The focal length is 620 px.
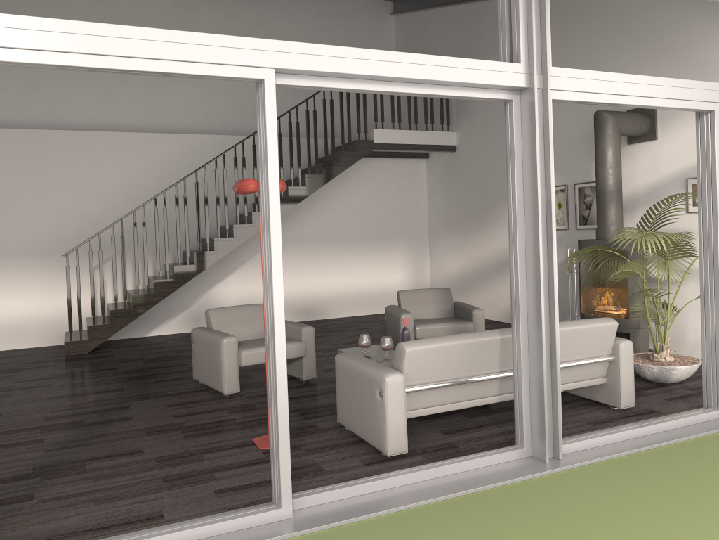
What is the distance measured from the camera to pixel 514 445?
380 centimetres

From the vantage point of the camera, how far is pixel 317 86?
3192 mm

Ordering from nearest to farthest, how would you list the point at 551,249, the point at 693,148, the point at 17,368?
the point at 551,249 → the point at 693,148 → the point at 17,368

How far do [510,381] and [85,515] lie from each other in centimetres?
274

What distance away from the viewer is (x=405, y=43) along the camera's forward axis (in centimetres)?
1162

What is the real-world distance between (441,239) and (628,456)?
282 inches

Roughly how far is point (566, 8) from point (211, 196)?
5641 millimetres

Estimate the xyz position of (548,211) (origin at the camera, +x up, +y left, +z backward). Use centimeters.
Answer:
(20, -112, -369)

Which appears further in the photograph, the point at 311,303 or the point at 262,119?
the point at 311,303

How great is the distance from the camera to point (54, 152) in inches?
342

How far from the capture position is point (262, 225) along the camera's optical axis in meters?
3.12

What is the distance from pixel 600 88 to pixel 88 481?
3.91 meters

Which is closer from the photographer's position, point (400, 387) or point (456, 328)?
point (400, 387)

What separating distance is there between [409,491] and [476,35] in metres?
7.90

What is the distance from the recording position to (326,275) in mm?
10357

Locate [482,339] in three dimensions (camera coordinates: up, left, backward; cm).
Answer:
(-61, -81, -410)

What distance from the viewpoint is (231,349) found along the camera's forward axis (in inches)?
217

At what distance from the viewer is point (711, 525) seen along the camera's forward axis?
2872mm

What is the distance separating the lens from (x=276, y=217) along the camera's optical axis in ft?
9.93

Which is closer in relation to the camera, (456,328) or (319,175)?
(456,328)

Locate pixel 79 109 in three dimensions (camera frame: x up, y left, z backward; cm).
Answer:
(213, 437, -972)

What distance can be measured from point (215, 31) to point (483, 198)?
17.5ft

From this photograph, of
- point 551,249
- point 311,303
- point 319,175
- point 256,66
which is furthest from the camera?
point 311,303
